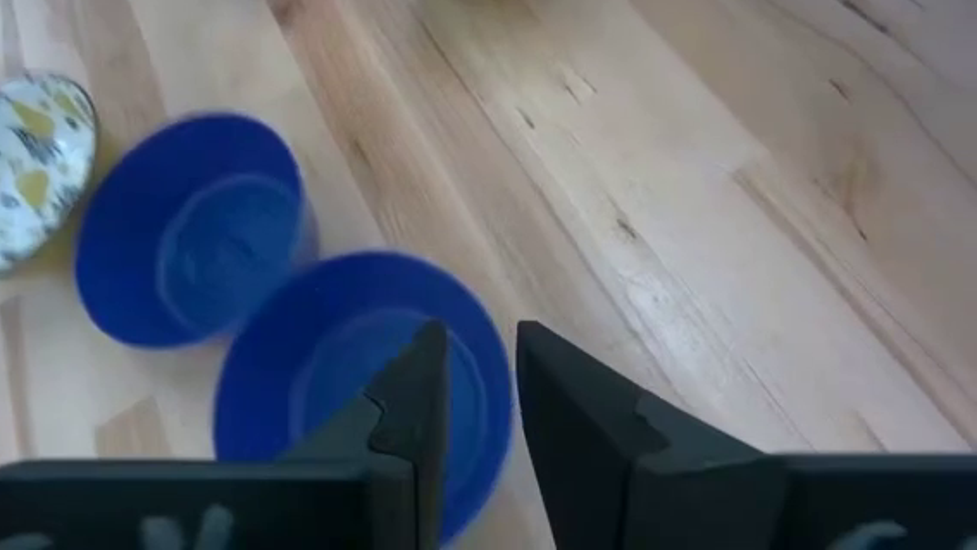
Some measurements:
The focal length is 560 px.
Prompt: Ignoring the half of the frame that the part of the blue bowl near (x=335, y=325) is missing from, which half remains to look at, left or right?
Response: Left

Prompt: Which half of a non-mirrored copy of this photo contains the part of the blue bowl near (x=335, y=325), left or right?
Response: Left

